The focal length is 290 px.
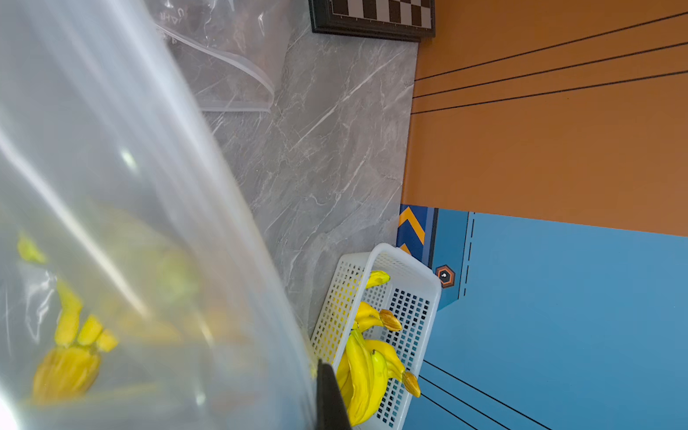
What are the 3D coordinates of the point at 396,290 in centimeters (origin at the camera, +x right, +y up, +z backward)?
(11.9, -16.7, -71.1)

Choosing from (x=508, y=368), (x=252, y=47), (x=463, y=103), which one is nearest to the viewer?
(x=252, y=47)

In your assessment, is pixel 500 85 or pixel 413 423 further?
pixel 413 423

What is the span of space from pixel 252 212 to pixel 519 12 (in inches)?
23.33

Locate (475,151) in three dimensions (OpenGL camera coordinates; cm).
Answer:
(26.3, 12.1, -62.9)

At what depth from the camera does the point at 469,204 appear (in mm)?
636

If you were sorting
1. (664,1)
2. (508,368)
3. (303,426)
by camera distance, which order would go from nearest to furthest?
(303,426) < (664,1) < (508,368)

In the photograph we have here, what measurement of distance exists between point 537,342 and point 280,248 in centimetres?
47.9

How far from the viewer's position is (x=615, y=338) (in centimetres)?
49.0

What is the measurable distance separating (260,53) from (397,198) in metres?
0.414

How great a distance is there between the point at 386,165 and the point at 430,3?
1.082ft

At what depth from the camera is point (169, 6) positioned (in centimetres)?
33.6

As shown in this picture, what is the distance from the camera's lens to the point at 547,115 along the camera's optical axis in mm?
548

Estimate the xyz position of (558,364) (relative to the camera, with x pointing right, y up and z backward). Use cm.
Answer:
(35.7, -23.5, -53.6)

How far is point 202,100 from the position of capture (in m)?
0.374

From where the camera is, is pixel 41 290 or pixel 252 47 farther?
pixel 252 47

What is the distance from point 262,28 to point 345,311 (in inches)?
16.98

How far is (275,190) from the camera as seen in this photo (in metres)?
0.468

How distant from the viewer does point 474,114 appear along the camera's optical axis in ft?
2.071

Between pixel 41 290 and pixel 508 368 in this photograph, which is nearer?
pixel 41 290

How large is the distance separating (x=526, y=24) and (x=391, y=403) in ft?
2.408

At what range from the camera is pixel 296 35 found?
46.7 centimetres

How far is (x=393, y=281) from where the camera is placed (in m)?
0.700
